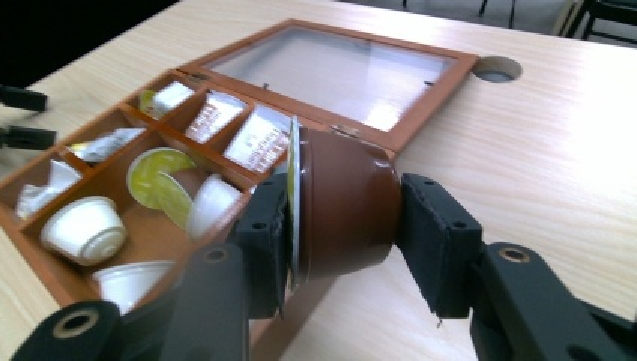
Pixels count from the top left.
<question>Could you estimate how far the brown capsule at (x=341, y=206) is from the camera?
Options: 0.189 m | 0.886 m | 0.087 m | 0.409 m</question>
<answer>0.087 m</answer>
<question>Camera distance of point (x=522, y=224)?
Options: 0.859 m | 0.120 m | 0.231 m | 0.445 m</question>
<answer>0.231 m</answer>
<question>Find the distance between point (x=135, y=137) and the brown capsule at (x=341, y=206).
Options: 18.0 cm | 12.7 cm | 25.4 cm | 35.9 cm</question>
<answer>25.4 cm</answer>
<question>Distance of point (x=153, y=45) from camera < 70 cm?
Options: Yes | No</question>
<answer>Yes</answer>
